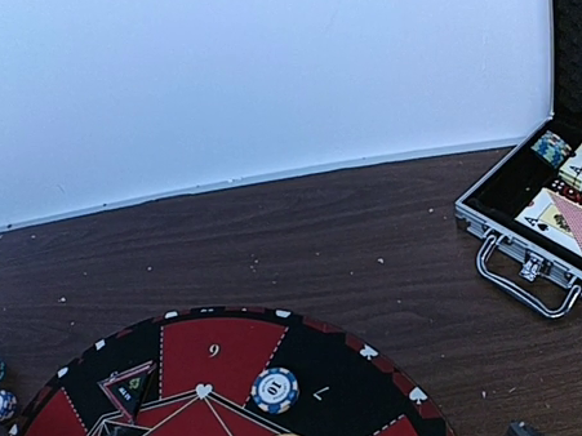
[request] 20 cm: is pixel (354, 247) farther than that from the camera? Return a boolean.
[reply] true
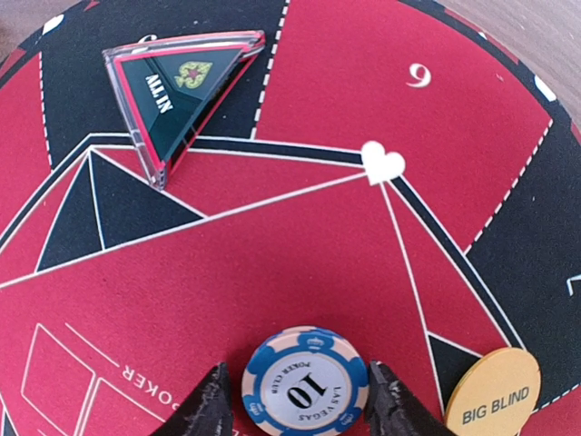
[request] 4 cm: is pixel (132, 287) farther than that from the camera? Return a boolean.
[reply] true
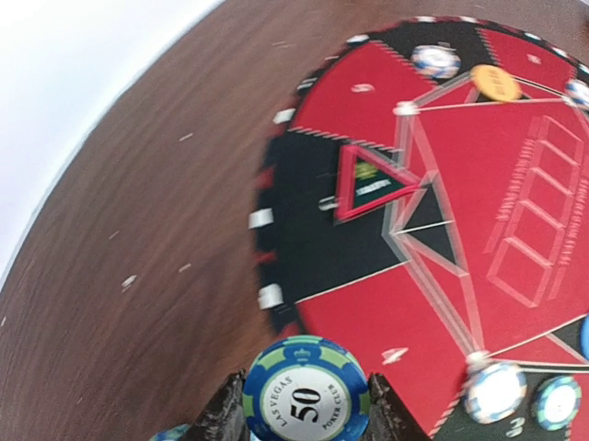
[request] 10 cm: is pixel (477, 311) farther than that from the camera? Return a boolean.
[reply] true
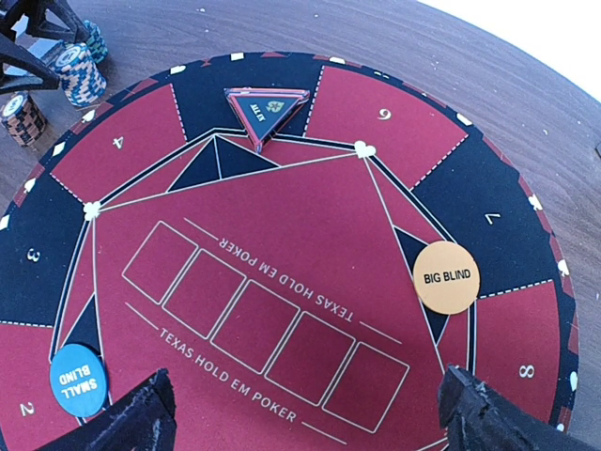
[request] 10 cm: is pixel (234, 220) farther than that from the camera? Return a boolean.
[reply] true
